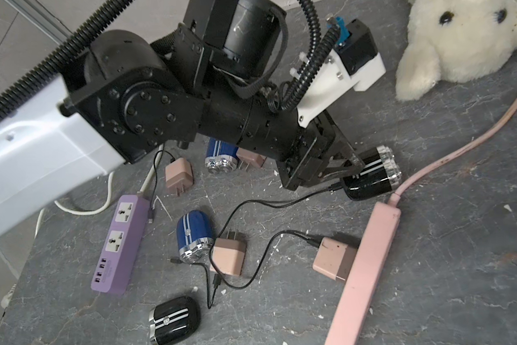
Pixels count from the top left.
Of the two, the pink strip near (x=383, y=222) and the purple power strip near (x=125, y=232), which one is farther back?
The purple power strip.
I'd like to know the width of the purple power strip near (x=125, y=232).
About 5.7 cm.
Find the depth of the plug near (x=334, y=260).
About 32.4 cm.
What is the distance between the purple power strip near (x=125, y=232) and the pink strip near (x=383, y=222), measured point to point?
About 41.0 cm.
